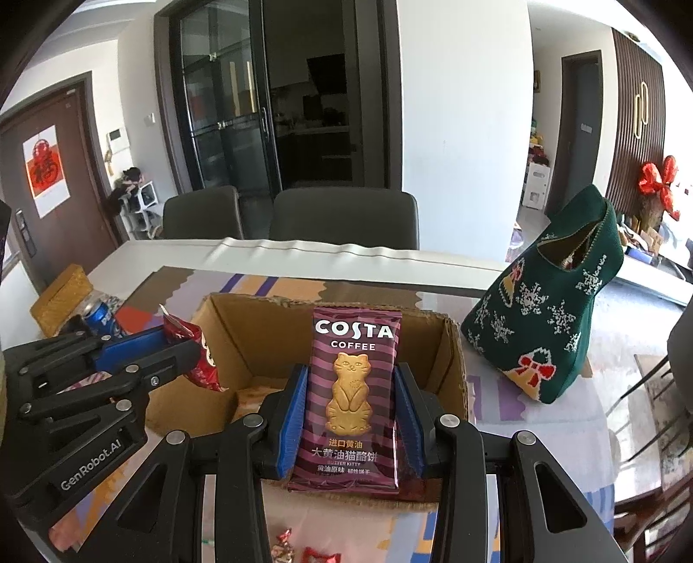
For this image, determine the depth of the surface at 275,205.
636 mm
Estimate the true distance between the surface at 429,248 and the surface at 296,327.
1251 mm
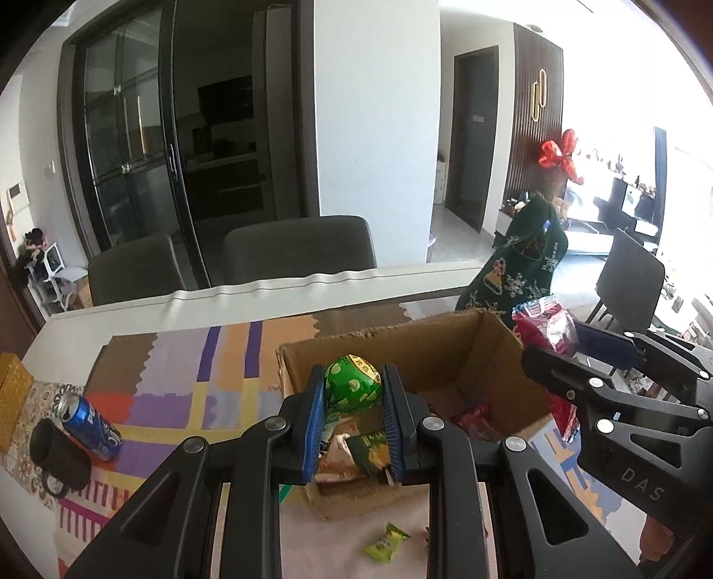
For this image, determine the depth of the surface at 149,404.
332 mm
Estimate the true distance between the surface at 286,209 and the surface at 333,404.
1496 mm
